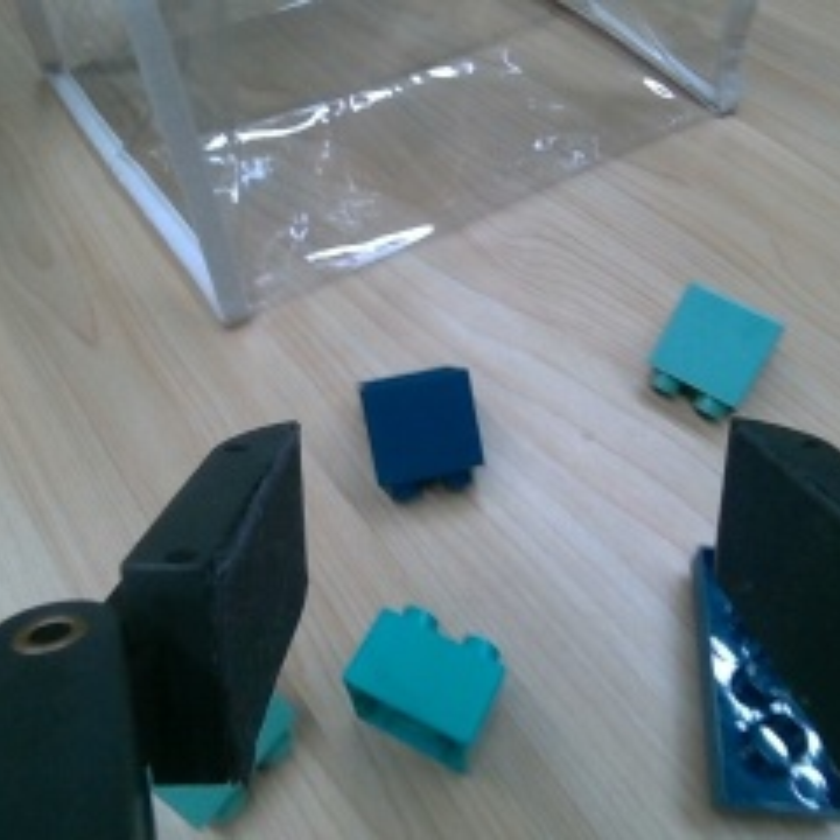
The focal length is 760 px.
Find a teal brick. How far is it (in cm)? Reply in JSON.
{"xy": [421, 684], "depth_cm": 16.5}
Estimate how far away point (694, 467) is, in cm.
23.4
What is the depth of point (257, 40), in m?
0.381
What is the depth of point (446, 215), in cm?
30.0
